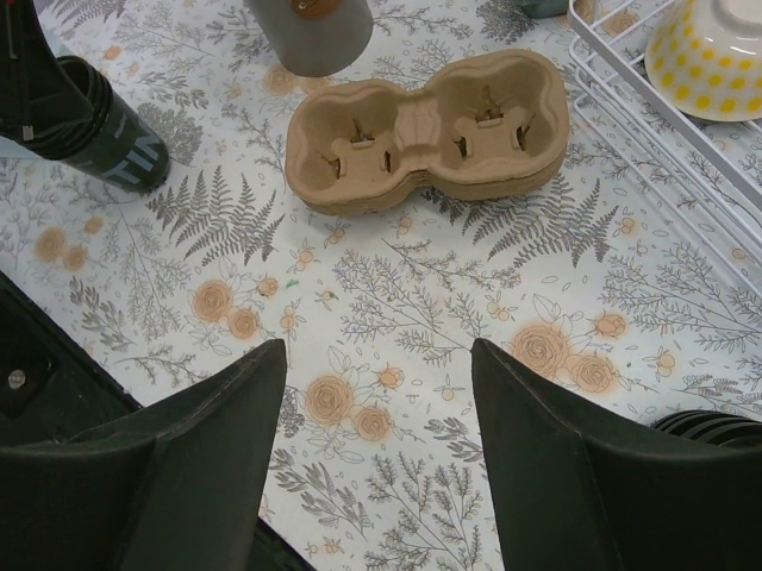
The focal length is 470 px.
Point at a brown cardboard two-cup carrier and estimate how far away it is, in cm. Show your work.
Position in the image: (482, 133)
Edge pixels: (286, 160), (566, 113)
Span in the image = sqrt((566 - 286)^2 + (160 - 113)^2) = 284 px
True span ≈ 21.2 cm
Depth = focal length * true span / span in the image = 470 * 21.2 / 284 = 35.1 cm
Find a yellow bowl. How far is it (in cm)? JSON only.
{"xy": [705, 46], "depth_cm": 32.7}
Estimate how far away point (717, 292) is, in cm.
34.0
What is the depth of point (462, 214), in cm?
40.0
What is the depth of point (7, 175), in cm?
53.9
